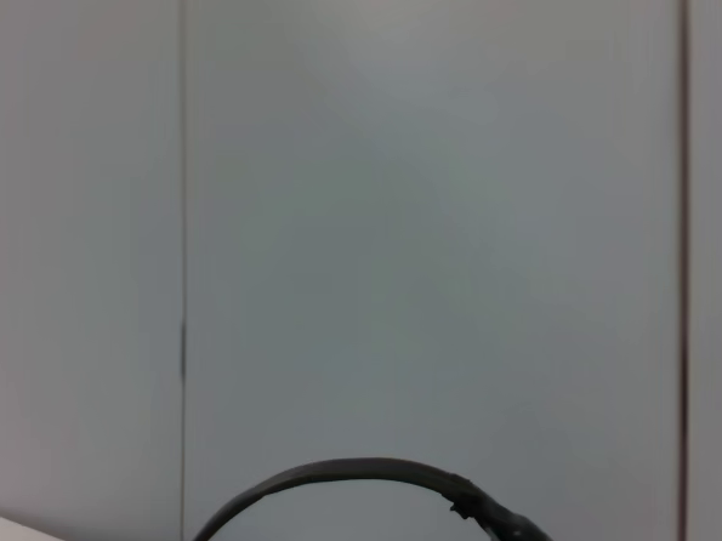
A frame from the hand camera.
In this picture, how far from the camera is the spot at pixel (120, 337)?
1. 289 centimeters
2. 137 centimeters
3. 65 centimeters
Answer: 3. 65 centimeters
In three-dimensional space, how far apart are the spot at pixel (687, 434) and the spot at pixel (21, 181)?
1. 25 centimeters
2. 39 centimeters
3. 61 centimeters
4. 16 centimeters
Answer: 3. 61 centimeters
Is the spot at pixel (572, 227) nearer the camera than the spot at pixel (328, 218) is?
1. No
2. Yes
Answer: 2. Yes
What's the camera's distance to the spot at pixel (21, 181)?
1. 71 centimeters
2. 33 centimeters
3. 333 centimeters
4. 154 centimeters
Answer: 1. 71 centimeters
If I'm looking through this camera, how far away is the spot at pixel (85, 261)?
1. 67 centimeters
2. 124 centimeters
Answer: 1. 67 centimeters
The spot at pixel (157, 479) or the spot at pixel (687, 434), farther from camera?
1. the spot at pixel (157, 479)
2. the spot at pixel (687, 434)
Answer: 1. the spot at pixel (157, 479)
